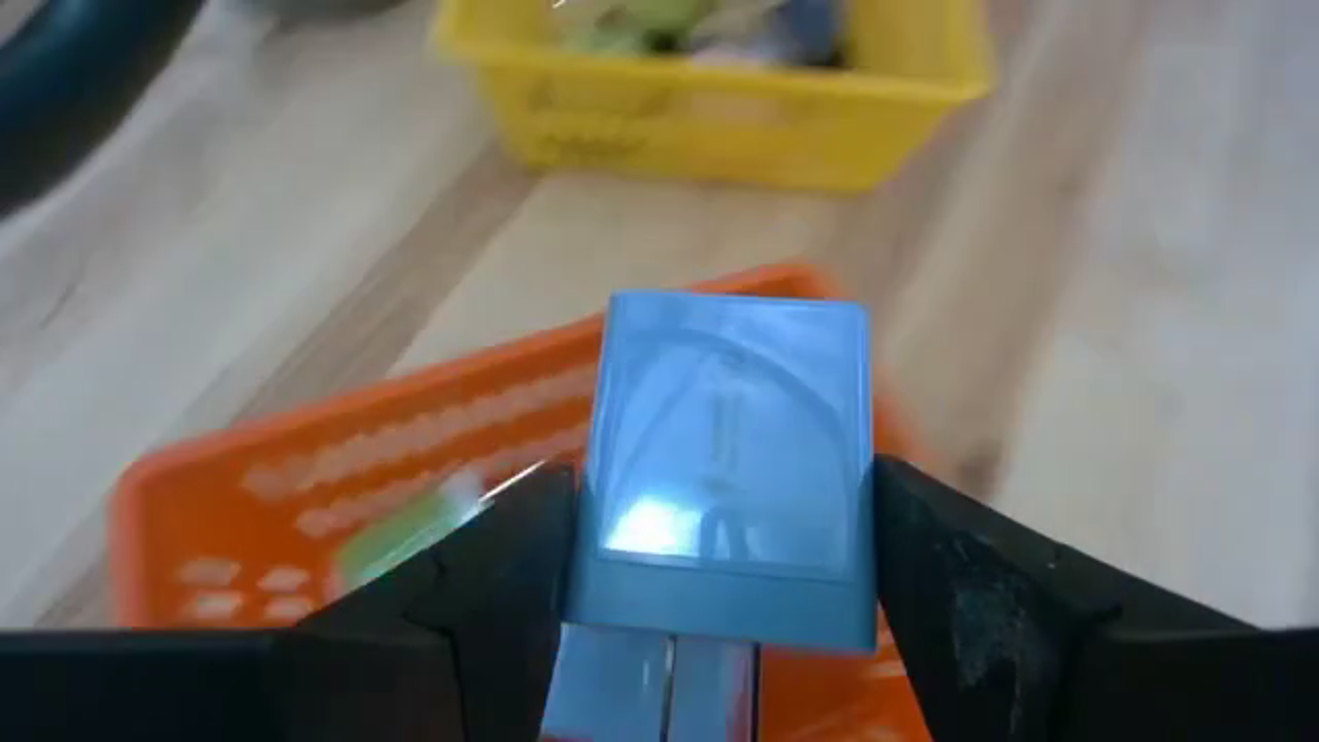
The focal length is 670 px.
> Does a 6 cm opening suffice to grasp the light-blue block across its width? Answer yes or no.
Yes
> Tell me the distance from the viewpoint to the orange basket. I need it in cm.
Looks like 14.4 cm.
